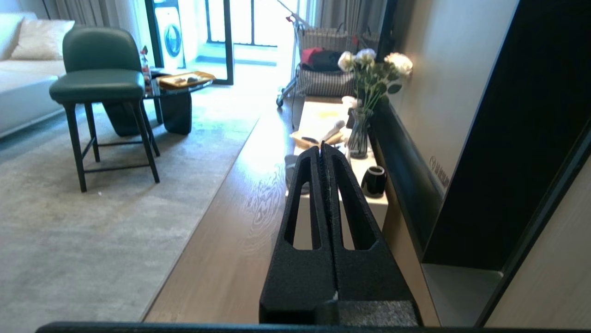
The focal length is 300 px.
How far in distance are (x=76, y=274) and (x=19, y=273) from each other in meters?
0.23

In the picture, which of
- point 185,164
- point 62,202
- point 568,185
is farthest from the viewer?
point 185,164

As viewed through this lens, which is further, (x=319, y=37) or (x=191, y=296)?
(x=319, y=37)

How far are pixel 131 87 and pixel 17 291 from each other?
1019 mm

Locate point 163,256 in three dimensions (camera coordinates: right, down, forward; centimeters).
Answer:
(-58.8, 40.9, 132.7)

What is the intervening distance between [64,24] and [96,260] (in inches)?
111.79

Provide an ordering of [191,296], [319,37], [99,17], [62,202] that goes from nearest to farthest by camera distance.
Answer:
[191,296] → [62,202] → [319,37] → [99,17]

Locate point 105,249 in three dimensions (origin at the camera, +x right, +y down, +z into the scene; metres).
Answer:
(-0.865, 0.384, 1.348)

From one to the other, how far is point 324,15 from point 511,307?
136.28 inches

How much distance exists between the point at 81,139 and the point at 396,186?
93.94 inches

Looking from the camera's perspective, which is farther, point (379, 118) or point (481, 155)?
point (379, 118)

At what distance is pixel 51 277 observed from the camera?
1202mm

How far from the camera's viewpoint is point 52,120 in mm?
2573

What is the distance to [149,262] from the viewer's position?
1.30m

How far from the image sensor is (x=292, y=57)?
3501mm

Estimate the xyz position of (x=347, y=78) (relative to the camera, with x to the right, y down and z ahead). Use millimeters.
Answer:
(397, -659, 2248)

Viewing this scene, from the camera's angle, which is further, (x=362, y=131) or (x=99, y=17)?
(x=99, y=17)

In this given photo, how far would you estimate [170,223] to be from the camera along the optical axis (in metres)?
1.52

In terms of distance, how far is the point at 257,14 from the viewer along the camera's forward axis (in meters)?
3.96

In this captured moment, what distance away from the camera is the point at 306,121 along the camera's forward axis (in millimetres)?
1772

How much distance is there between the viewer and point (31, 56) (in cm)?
276.9

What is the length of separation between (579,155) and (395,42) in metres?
1.21

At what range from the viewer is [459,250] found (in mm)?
804
